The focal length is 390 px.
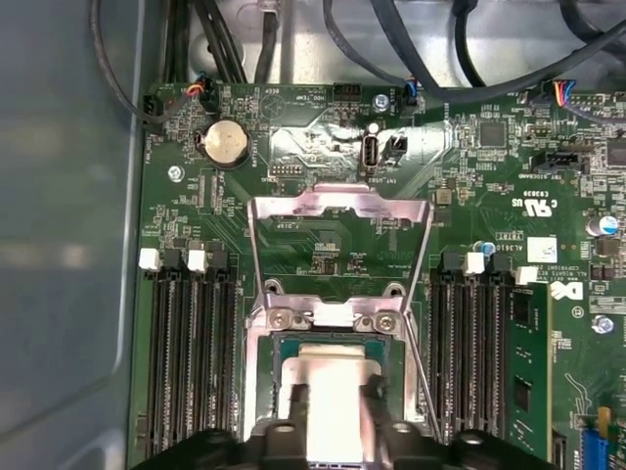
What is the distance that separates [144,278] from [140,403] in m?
0.057

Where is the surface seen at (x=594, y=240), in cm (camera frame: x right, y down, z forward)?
(12.9, 0.0, 17.5)

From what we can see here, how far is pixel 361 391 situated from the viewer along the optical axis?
148 mm

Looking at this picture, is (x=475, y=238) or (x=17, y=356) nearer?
(x=17, y=356)

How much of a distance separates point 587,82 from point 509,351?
13.9 cm

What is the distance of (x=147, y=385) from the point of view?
0.173 meters

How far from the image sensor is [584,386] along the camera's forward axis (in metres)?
0.171

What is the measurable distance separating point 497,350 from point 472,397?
23mm

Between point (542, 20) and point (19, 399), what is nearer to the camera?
point (19, 399)

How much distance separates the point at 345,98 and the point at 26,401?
167 mm

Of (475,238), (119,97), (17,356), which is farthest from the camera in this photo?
(475,238)

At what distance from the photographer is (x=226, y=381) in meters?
0.173

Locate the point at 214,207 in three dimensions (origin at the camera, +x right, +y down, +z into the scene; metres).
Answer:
(-0.045, -0.015, 0.180)

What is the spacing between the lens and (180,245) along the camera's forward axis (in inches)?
7.02

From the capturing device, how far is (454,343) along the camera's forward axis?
0.170 meters

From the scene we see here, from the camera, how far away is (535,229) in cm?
17.6

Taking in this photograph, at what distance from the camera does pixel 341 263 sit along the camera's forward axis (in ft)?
0.580

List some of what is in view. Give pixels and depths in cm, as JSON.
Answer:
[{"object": "cpu", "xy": [329, 376], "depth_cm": 15.6}, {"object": "open socket", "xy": [259, 391], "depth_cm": 17.2}]
